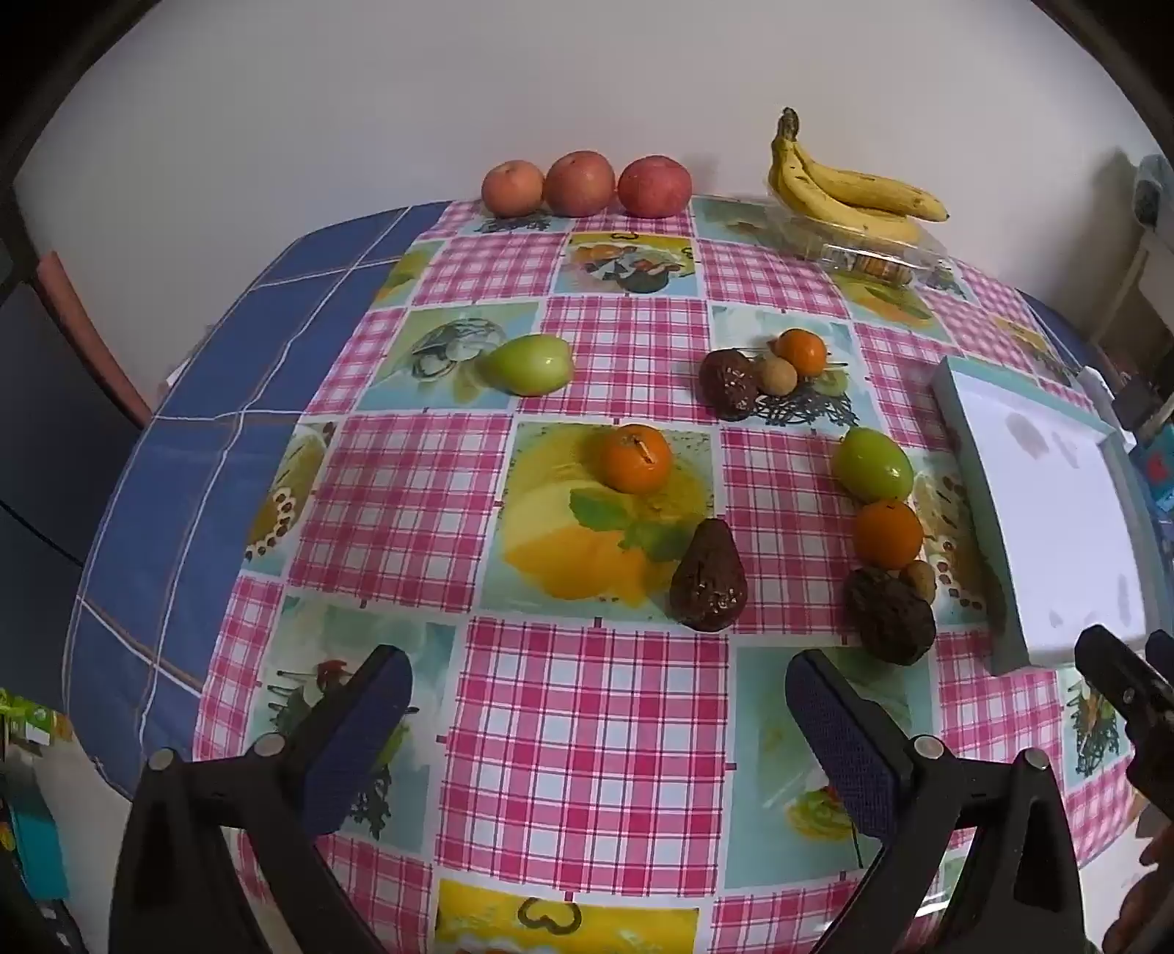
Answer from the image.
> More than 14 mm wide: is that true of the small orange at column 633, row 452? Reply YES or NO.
YES.
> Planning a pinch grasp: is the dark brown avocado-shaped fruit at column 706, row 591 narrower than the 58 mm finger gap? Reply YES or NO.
YES.
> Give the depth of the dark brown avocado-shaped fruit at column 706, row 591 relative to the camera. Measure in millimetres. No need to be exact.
174
